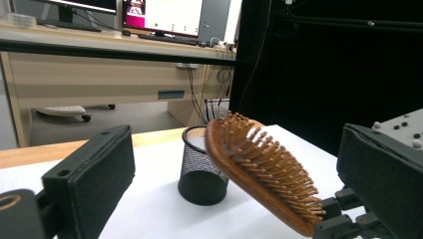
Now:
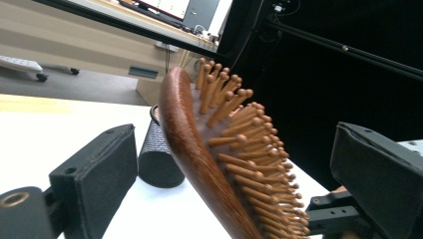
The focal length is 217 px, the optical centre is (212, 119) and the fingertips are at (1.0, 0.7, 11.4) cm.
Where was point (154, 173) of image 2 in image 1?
[196, 192]
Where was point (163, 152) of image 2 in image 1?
[201, 171]
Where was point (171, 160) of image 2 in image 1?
[210, 178]
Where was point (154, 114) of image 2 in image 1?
[186, 137]
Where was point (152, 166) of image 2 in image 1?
[193, 186]
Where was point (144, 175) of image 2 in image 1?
[187, 195]
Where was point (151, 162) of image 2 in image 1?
[192, 182]
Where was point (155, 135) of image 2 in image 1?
[191, 158]
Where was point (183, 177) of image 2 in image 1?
[224, 193]
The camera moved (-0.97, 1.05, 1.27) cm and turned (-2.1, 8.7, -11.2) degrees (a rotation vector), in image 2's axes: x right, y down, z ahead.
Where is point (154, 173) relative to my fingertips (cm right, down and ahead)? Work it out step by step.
Same point in image 1: (196, 192)
Lens distortion: small
Without the rotation = (196, 192) rotated by (2.1, -8.7, 11.2) degrees = (149, 177)
Parallax in x = 149 - 154 = -5 px, too small to triangulate
Depth: about 30.9 cm
Right of the camera = (x - centre x) * depth / focal length = (154 - 212) * 30.9 / 217 = -8.3 cm
Down from the camera = (y - centre y) * depth / focal length = (173 - 119) * 30.9 / 217 = 7.7 cm
From the fingertips = (right, down, depth) - fingertips = (-8.3, 7.7, 30.9) - (1.0, 0.7, 11.4) = (-9.3, 7.0, 19.5) cm
Between the fingers? no
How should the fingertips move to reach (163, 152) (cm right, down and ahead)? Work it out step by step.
Same point in image 1: (201, 171)
Lens distortion: small
Without the rotation = (201, 171) rotated by (2.1, -8.7, 11.2) degrees = (159, 157)
Parallax in y = 157 - 152 = 5 px, too small to triangulate
Depth: about 29.5 cm
Right of the camera = (x - centre x) * depth / focal length = (163 - 212) * 29.5 / 217 = -6.7 cm
Down from the camera = (y - centre y) * depth / focal length = (152 - 119) * 29.5 / 217 = 4.5 cm
From the fingertips = (right, down, depth) - fingertips = (-6.7, 4.5, 29.5) - (1.0, 0.7, 11.4) = (-7.7, 3.8, 18.1) cm
Between the fingers? no
